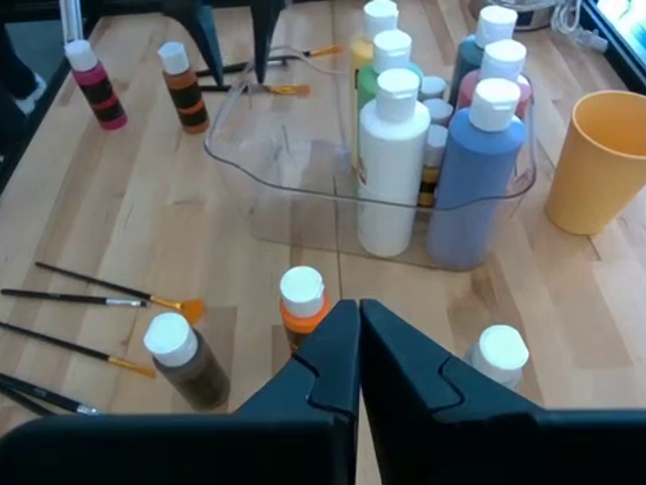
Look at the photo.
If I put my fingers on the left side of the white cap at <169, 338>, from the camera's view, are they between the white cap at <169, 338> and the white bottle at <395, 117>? No
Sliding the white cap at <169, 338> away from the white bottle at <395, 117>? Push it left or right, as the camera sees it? Left
